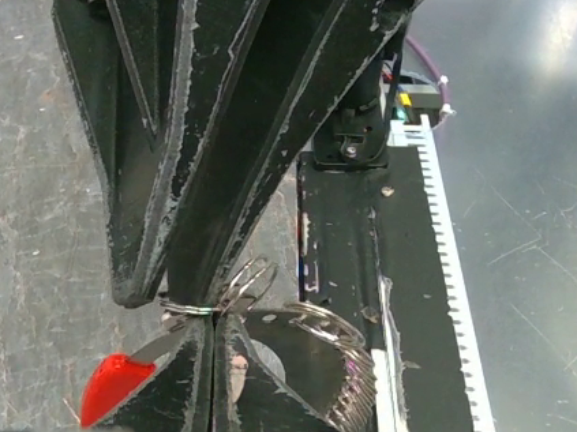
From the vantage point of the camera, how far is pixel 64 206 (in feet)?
1.706

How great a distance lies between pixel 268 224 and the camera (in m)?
0.520

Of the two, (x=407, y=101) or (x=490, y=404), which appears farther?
(x=407, y=101)

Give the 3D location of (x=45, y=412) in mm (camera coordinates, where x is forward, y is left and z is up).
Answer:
(396, 173, -140)

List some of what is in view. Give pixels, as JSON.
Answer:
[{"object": "keyring", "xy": [214, 308]}]

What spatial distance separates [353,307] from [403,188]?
137mm

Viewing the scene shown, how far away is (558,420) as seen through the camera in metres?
0.420

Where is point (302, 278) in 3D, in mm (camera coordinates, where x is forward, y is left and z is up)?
(488, -10, -52)

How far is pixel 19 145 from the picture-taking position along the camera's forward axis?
0.567m

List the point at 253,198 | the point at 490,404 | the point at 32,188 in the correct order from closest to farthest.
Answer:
the point at 253,198 < the point at 490,404 < the point at 32,188

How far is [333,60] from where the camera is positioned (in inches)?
4.79

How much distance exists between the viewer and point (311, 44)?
12.0cm

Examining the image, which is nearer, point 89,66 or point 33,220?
point 89,66

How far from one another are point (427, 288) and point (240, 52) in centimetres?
40.0

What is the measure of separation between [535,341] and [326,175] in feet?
0.736

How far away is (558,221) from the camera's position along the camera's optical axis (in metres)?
0.538

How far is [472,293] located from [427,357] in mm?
73

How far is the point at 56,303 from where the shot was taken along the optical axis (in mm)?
454
